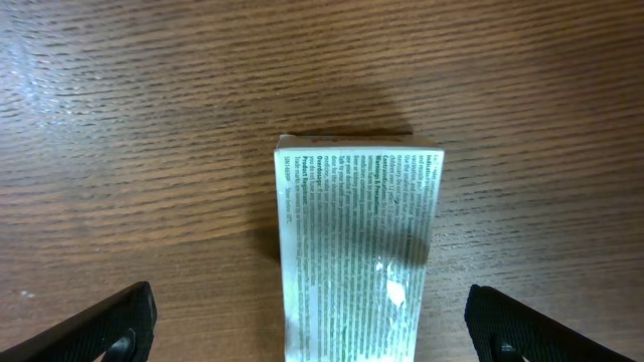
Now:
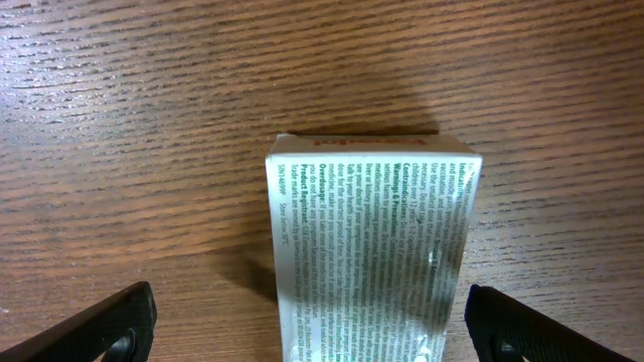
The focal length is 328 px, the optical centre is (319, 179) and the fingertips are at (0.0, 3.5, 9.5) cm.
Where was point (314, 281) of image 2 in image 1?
[312, 253]
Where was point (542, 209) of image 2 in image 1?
[499, 198]
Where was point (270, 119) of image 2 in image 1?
[273, 122]
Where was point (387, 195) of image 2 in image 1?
[371, 181]
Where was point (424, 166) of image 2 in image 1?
[399, 157]
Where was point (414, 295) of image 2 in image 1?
[393, 264]
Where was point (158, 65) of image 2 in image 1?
[181, 77]
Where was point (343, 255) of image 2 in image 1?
[336, 231]
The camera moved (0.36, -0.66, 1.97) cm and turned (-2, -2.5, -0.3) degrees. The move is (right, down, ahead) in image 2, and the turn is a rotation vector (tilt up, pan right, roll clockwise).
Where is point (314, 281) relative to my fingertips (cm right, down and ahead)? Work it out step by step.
In image 1: (312, 253)
Lens distortion: small
Corrected for the turn = (312, 253) rotated by (2, 2.5, 0.3) degrees = (326, 241)
Disparity in y = 241 - 281 = -40 px
Pixels from centre = 241 - 179 = 62 px
Depth = (focal length * move down - pixels from centre * move ahead) / disparity = (328 * (-0.66) - 62 * 1.97) / (-40) = (-216.48 - 122.14) / (-40) = -338.62 / (-40) = 8.5 cm
Right of the camera = (x - centre x) * depth / focal length = (314 - 319) * 8.5 / 328 = -0.1 cm
Down from the camera = (y - centre y) * depth / focal length = (281 - 179) * 8.5 / 328 = 2.6 cm
From the fingertips = (right, down, depth) - fingertips = (-0.1, 2.6, 8.5) - (0.0, 3.5, 9.5) = (-0.1, -0.9, -1.0) cm
Is that point where the fingertips would close? maybe
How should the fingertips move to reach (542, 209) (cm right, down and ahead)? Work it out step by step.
In image 1: (499, 198)
Lens distortion: small, but the point shifts too little to triangulate reliably
Estimated depth ≈ 11.1 cm
Right of the camera ≈ 7.7 cm
Down from the camera ≈ 1.0 cm
From the fingertips = (right, down, depth) - fingertips = (7.7, 1.0, 11.1) - (0.0, 3.5, 9.5) = (7.7, -2.5, 1.6) cm
Is that point where the fingertips would close? no
